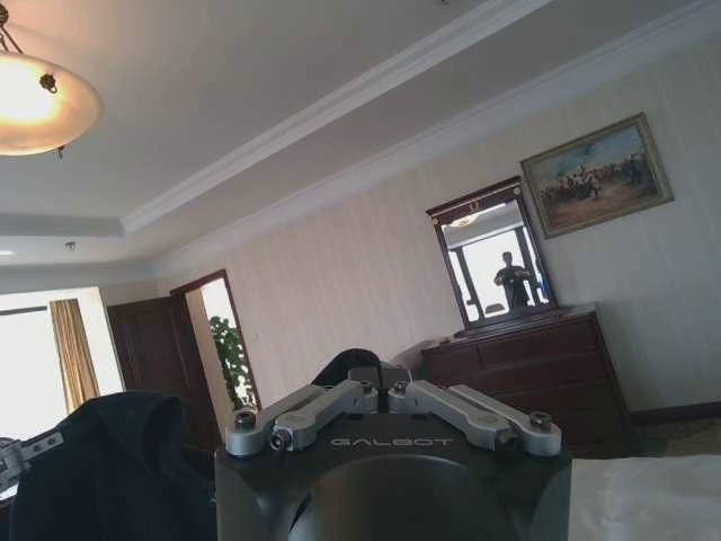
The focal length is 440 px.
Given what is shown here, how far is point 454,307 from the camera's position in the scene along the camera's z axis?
11.406ft

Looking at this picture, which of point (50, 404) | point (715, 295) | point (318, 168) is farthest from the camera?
point (50, 404)

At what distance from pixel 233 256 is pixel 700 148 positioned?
12.790 ft

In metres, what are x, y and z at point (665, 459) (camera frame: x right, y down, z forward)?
(0.886, 0.530, 1.246)

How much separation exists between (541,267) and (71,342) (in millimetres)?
4582

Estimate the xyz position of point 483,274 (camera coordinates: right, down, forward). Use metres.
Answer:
(0.970, 0.003, 3.320)

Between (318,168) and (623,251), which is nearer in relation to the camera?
(623,251)

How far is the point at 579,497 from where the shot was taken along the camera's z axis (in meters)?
1.171

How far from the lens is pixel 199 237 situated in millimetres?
4586

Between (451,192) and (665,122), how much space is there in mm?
1423

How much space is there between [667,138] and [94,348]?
531.6 cm

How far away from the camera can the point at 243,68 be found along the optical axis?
85.30 inches

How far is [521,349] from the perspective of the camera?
2803 millimetres

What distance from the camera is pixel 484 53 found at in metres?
2.479

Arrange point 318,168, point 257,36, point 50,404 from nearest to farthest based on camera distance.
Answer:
point 257,36
point 318,168
point 50,404

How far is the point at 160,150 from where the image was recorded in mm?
2786

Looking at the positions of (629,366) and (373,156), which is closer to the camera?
(629,366)

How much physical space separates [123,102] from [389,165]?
206.3cm

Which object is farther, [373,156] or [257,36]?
[373,156]

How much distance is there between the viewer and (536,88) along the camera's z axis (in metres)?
3.082

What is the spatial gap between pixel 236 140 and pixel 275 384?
246.7 centimetres

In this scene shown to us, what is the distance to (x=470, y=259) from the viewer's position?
335.7 cm

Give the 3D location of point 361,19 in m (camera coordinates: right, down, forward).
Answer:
(0.028, -1.189, 2.043)
